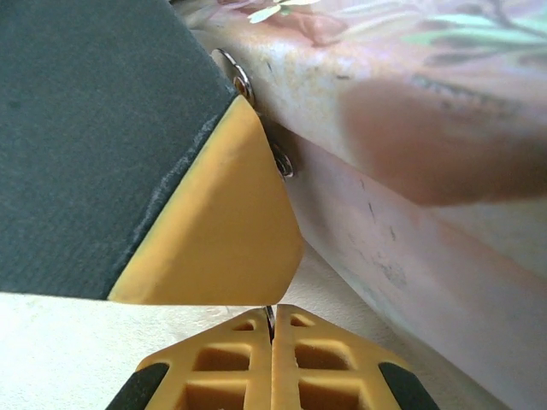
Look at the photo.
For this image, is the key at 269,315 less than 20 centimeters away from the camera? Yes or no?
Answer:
yes
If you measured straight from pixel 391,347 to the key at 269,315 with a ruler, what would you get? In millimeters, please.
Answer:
~62 millimeters
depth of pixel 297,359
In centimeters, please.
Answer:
About 7 centimeters.
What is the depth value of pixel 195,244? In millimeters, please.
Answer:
Roughly 66 millimeters from the viewpoint.
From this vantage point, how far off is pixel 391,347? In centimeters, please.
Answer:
12 centimeters or so.
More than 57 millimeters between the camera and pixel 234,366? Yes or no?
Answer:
yes
